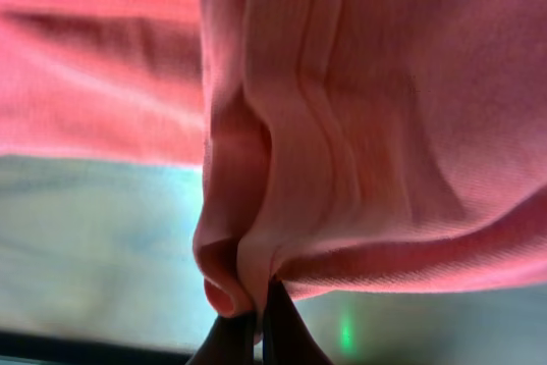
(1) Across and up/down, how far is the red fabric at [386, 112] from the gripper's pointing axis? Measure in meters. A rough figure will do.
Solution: Right: 0.04 m, up: 0.05 m.
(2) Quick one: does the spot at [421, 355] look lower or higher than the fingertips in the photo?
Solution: Lower.
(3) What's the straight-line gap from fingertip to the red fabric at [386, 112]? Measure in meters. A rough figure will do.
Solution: Approximately 0.07 m.
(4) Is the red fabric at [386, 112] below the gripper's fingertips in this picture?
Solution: No.
